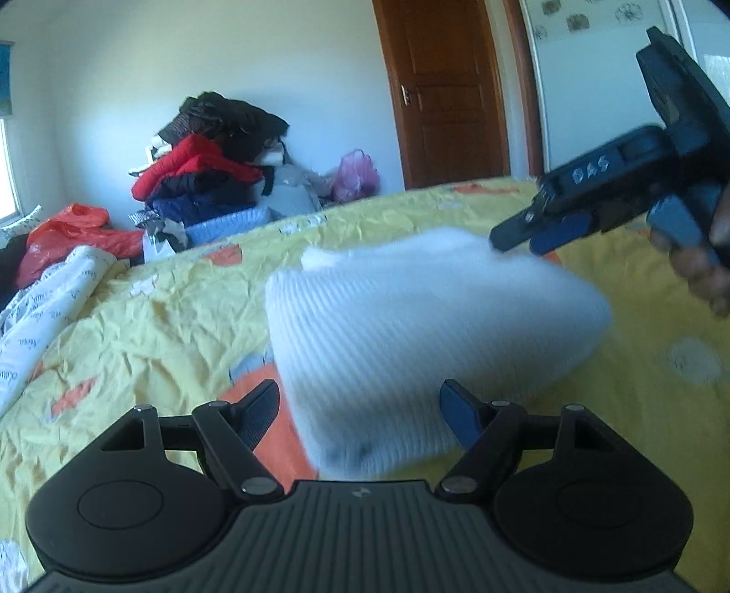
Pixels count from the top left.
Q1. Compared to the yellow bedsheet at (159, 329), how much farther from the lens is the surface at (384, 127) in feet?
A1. 6.1

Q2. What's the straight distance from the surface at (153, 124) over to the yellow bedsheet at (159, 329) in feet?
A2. 7.7

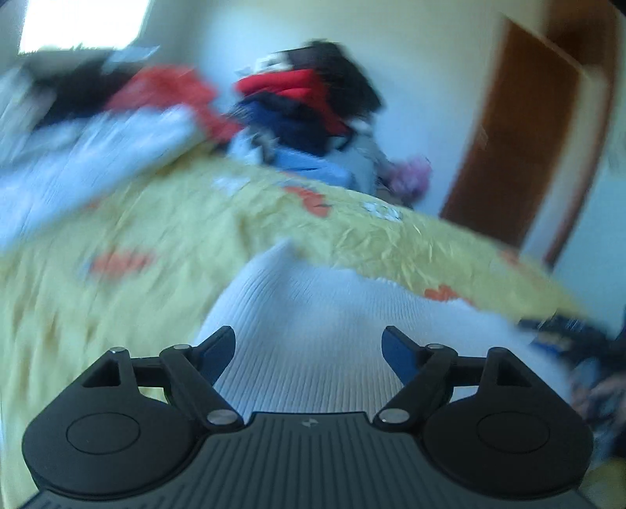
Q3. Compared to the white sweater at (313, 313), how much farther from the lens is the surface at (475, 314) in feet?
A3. 0.3

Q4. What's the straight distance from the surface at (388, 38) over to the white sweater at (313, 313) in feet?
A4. 7.8

